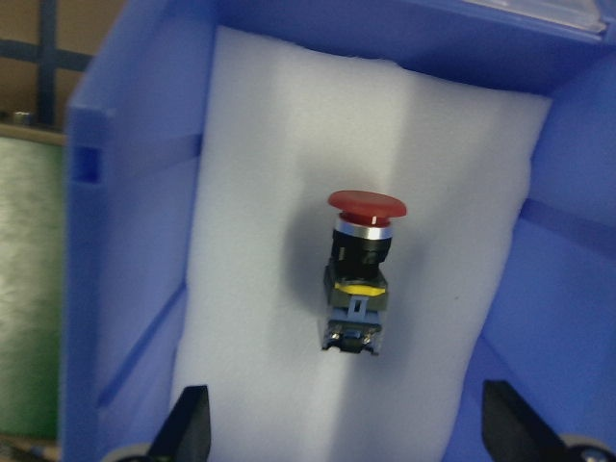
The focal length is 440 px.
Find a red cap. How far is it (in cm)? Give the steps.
Position in the image: (369, 209)
Opposite edges: (329, 202), (405, 214)
Apparent span = √((405 - 329)² + (214 - 202)²) = 77 px
Physical span ≈ 4.0 cm
Depth = focal length · physical span / apparent span = 440 · 4.0 / 77 = 22.9 cm
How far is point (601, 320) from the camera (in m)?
0.193
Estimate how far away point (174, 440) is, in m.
0.112
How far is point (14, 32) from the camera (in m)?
0.236
